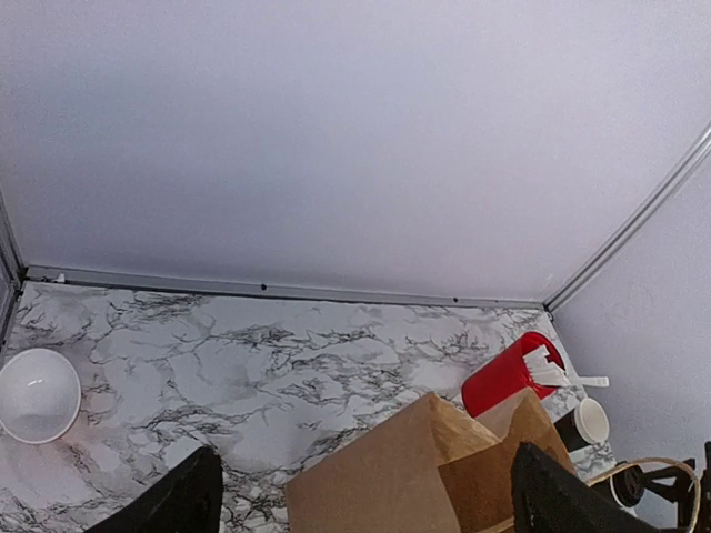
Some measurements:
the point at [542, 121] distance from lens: 48.0 cm
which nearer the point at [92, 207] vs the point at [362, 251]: the point at [92, 207]
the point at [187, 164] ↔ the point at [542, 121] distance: 49.6 cm
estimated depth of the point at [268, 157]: 44.0 cm
